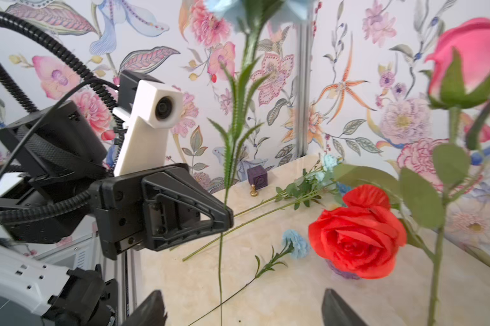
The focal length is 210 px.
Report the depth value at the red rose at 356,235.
Depth: 19.6 cm.
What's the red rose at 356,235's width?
It measures about 7.1 cm.
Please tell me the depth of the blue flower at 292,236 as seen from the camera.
It's roughly 51.7 cm from the lens.
